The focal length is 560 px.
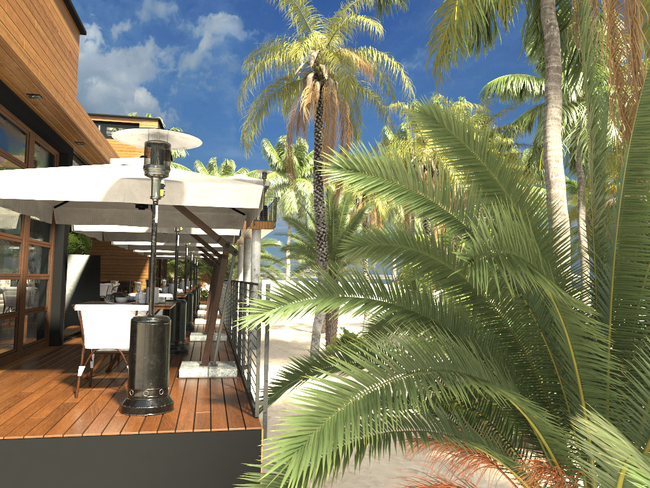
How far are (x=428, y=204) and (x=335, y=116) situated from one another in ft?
51.2

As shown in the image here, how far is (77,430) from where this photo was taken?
12.3 feet

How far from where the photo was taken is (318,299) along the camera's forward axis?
4139 mm

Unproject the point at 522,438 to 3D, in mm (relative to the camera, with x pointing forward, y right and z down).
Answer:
(4311, 1514, 1572)

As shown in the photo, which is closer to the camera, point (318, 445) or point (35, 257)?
point (318, 445)

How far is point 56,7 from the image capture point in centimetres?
748

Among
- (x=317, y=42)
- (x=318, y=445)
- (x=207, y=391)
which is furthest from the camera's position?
(x=317, y=42)

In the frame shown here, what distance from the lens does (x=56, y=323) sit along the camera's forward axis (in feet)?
26.9

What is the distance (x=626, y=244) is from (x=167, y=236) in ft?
28.0

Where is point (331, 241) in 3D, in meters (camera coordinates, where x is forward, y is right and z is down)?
(20.61, 0.24, 0.29)

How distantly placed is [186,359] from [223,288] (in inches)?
261

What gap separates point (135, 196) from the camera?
4.91m

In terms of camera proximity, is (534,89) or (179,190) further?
(534,89)

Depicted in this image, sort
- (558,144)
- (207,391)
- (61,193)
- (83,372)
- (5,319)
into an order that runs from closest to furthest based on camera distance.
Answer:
(61,193) < (207,391) < (83,372) < (5,319) < (558,144)

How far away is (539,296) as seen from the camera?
4.26 m

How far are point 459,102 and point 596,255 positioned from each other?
1457 inches

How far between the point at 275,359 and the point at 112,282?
13822 millimetres

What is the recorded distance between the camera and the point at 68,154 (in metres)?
8.44

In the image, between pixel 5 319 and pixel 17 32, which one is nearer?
pixel 17 32

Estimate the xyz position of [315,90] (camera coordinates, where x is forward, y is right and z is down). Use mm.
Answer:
(18900, -330, -4787)

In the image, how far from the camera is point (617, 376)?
148 inches

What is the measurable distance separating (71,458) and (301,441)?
195 cm

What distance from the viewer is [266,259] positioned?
3673cm
